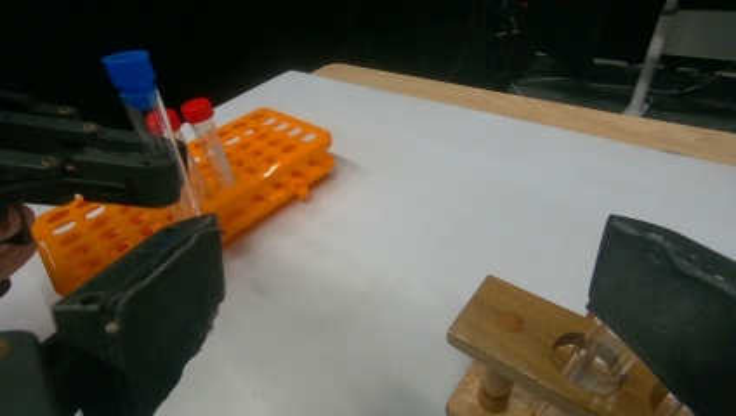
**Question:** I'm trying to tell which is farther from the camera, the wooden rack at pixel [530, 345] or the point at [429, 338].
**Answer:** point at [429, 338]

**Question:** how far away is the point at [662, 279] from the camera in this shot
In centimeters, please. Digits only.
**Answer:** 6.8

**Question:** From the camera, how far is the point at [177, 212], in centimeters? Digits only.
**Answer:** 19.0

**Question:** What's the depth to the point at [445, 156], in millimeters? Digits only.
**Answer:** 388

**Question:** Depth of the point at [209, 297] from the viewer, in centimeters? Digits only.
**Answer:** 7.8

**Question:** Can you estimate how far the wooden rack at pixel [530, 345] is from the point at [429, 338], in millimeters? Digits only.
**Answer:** 107

